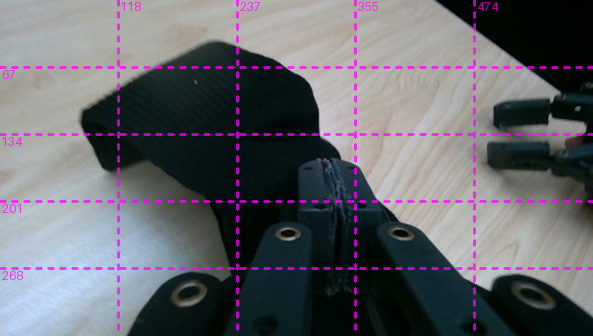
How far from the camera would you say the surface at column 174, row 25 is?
25 cm

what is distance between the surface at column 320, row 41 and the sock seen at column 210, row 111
18 cm

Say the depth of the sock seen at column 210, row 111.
15 cm

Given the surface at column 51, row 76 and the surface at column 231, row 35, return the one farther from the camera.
the surface at column 231, row 35

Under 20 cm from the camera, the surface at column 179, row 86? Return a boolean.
true

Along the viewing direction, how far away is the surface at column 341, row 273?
9 cm

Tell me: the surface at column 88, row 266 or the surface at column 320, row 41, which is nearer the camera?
the surface at column 88, row 266

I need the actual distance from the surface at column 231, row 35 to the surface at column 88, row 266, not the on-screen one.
21 cm

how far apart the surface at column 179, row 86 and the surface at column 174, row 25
14 cm

